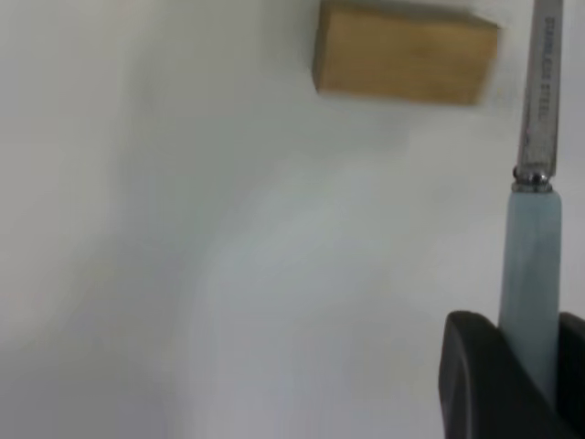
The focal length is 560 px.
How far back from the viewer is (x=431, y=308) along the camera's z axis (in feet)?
1.032

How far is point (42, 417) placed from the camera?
34.5cm

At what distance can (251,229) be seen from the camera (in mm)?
283

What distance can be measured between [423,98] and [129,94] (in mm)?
126

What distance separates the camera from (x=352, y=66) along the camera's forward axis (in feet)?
0.683

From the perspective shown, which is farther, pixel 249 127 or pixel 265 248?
pixel 265 248

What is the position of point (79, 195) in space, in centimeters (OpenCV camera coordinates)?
(-10.4, -1.5, 26.9)

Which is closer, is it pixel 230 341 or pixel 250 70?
pixel 250 70

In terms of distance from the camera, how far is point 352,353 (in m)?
0.329

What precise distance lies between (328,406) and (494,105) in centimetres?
20.5

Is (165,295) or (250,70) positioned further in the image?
(165,295)

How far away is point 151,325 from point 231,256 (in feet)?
0.212

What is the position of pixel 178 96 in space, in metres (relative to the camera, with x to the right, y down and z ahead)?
(-0.053, -0.057, 0.247)

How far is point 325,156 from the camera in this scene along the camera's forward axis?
26.5 centimetres

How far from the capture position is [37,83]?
0.241 metres

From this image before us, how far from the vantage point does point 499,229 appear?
0.289 m

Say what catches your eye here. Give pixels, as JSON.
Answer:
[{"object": "blue spoon", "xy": [532, 265]}]

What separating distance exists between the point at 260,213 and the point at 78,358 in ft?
0.463
